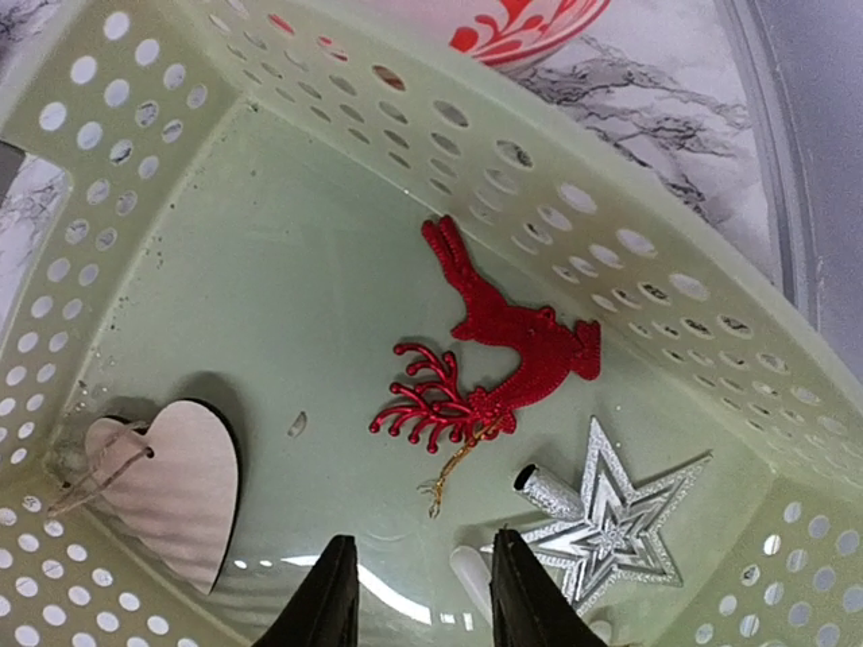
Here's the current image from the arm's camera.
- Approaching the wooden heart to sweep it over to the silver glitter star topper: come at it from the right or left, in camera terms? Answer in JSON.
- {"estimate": "left"}
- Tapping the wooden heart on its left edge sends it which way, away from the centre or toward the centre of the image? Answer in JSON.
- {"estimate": "toward the centre"}
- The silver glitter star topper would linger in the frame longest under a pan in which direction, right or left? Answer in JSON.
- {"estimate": "right"}
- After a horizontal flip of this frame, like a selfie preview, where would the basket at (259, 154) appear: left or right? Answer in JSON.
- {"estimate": "right"}
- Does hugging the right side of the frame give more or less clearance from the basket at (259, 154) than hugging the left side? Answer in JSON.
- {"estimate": "more"}
